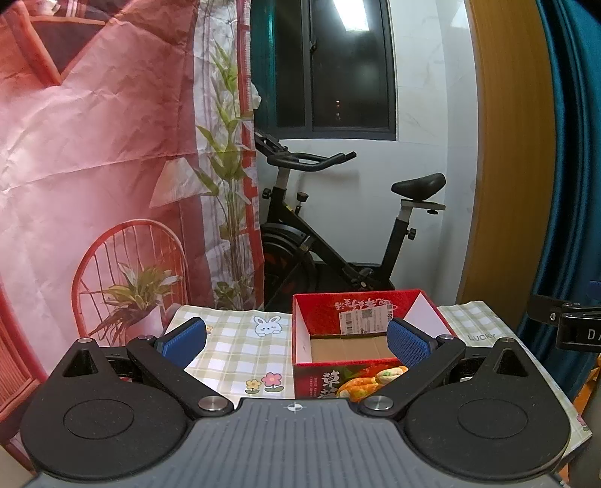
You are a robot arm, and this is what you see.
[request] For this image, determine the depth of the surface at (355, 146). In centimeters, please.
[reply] 141.1cm
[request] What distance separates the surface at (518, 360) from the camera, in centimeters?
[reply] 6.8cm
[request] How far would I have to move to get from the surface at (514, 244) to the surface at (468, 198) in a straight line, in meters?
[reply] 0.314m
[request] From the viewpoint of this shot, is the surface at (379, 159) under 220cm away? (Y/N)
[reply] Y
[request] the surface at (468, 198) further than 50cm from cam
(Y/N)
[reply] Y
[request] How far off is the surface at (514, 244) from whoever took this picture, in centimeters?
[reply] 76.2cm
